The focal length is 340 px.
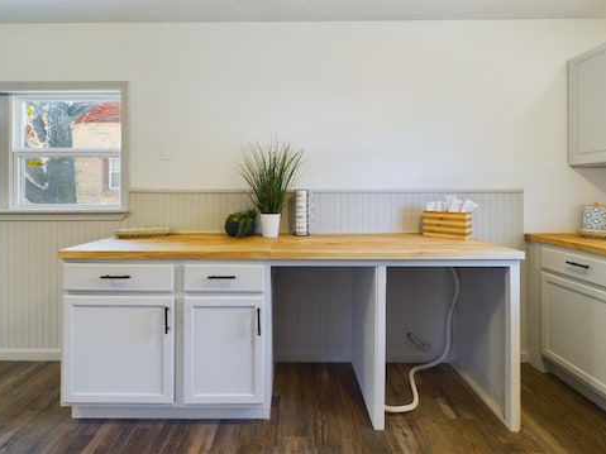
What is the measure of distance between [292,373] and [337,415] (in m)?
0.48

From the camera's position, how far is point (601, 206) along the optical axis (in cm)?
211

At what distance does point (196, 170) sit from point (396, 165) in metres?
1.29

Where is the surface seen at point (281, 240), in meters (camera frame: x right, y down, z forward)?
(-0.12, 0.08, 1.86)

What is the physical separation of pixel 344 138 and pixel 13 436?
2274 millimetres

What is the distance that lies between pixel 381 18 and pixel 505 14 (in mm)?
763

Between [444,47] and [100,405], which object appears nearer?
[100,405]

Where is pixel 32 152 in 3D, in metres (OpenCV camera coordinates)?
(-1.80, -0.50, 2.20)

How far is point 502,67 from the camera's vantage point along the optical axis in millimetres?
2228

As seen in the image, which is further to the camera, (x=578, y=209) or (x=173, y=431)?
(x=578, y=209)

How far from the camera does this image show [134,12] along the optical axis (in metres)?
2.07

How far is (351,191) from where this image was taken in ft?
7.21

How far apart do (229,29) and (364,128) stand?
1079 mm

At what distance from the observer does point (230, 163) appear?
219 centimetres

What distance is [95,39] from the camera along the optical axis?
2.16 meters

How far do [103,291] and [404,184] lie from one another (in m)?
1.80

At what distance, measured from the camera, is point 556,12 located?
7.06 ft

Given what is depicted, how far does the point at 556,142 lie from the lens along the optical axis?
7.35 ft

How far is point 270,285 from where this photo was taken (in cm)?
161

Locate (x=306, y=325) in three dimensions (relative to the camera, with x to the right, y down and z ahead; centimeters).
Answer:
(2, 64, 222)
